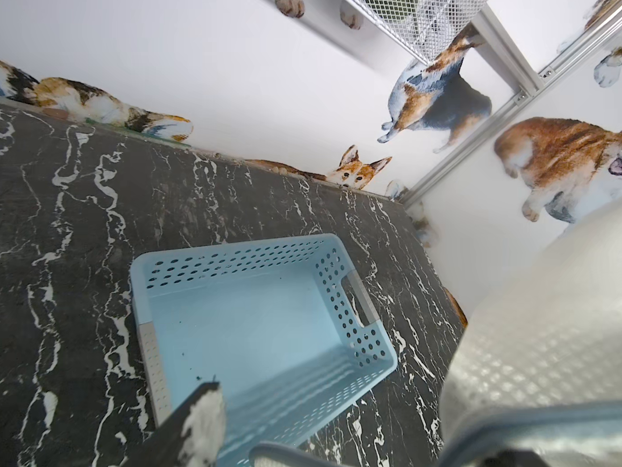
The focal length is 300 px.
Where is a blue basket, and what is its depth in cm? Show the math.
Pixel: (245, 313)
Edge pixels: (149, 394), (363, 288)
Apparent span = √((363 - 149)² + (394 - 288)²) = 239 px
Physical span ≈ 29.8 cm
Depth = focal length × physical span / apparent span = 300 × 29.8 / 239 = 37.4 cm
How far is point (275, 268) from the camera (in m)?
0.472
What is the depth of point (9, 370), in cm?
25.7
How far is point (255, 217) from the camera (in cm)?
52.1
